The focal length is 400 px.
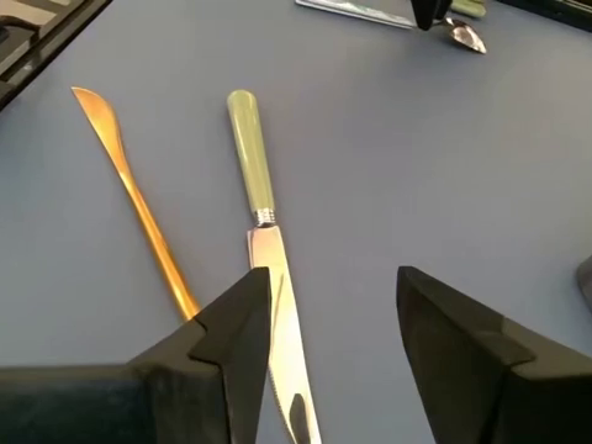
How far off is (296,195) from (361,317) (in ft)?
0.27

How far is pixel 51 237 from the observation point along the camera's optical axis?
195mm

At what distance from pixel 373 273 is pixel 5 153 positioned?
214 mm

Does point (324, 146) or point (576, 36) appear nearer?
point (324, 146)

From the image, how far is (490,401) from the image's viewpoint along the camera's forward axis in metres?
0.06

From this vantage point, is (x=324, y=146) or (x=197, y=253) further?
(x=324, y=146)

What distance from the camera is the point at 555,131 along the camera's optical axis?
0.35m

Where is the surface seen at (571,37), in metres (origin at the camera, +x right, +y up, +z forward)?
(0.329, 0.220, 0.475)

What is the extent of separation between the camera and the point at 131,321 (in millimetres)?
181

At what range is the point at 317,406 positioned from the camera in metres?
0.18

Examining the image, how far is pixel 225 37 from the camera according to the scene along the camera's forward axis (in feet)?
1.05

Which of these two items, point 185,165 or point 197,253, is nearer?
point 197,253

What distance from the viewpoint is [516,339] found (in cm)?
6.7

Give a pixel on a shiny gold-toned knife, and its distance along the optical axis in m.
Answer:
(133, 196), 0.216 m

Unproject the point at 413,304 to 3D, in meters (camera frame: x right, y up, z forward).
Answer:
(0.027, -0.019, 0.092)

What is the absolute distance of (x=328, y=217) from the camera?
9.43 inches

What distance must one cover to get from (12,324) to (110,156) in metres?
0.10

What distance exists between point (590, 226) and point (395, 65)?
199 millimetres
